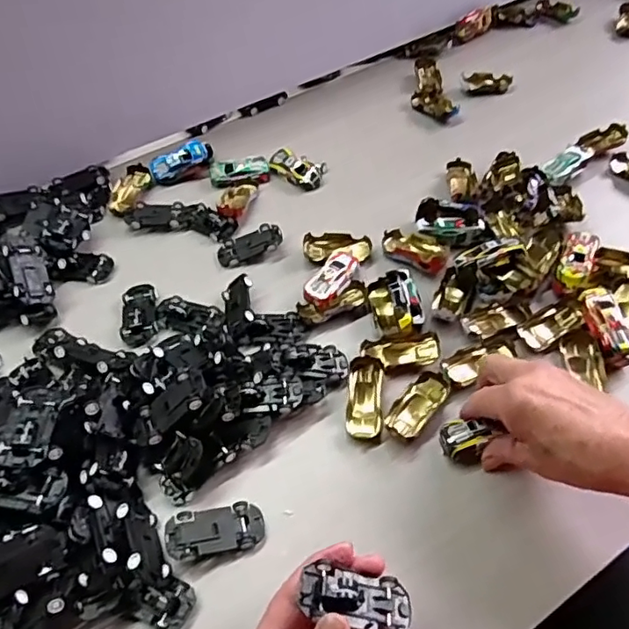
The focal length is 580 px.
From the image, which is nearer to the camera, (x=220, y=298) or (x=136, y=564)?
(x=136, y=564)

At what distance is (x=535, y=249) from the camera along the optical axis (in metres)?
0.528

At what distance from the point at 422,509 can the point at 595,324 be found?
0.212 metres

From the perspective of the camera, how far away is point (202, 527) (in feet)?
1.273

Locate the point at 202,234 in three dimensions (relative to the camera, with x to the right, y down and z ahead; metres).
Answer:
(-0.112, -0.079, 0.579)

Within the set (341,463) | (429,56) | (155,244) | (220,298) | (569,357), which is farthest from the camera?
(429,56)

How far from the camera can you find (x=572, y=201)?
0.574 m

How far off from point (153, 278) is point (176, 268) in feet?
0.077

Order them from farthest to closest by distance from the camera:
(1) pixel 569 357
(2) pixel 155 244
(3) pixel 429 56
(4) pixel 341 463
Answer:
(3) pixel 429 56, (2) pixel 155 244, (1) pixel 569 357, (4) pixel 341 463

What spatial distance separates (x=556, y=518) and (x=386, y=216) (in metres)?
0.317

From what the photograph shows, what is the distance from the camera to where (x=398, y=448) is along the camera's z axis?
0.431 m

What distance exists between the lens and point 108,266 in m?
0.555

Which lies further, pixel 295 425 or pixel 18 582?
pixel 295 425

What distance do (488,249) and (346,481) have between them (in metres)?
0.234

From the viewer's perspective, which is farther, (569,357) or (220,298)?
(220,298)

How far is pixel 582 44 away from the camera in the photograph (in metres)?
0.766

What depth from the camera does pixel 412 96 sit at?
70.1cm

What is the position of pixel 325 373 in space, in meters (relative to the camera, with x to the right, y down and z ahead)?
(0.009, 0.047, 0.461)

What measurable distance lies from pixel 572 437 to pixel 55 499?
0.333 m

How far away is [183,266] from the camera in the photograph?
55.4cm

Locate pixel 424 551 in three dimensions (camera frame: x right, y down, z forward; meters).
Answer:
(0.073, 0.158, 0.382)

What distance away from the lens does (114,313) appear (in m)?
0.520

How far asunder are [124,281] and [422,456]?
1.035 feet
